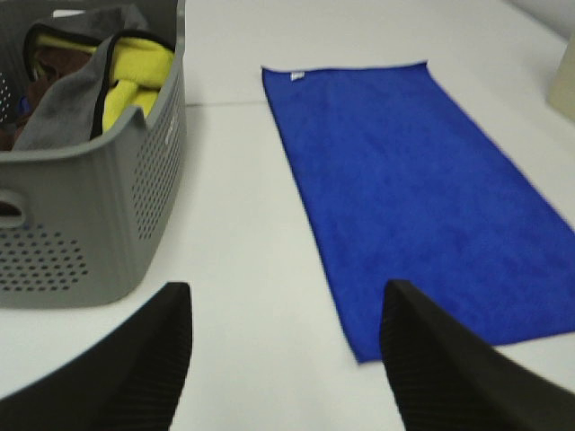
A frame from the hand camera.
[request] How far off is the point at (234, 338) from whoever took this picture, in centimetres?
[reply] Roughly 43.0 centimetres.
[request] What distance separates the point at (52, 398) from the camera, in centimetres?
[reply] Around 6.7 centimetres.
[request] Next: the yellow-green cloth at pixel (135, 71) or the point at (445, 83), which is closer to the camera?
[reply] Pretty sure it's the yellow-green cloth at pixel (135, 71).
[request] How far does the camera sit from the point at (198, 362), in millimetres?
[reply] Estimated at 410 millimetres.
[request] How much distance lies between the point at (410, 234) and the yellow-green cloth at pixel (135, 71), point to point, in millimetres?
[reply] Straight line: 395 millimetres.
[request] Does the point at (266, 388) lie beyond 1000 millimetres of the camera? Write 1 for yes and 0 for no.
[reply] 0
